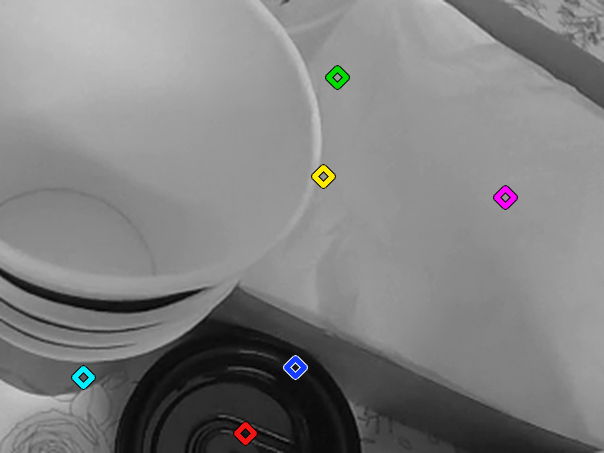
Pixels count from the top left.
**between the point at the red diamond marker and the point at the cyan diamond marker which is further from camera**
the point at the red diamond marker

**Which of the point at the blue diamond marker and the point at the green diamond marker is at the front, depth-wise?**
the point at the blue diamond marker

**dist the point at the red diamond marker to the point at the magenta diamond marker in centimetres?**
about 16.6 cm

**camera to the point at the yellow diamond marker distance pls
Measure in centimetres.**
about 30.9 cm

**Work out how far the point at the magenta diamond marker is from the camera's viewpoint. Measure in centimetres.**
about 35.2 cm

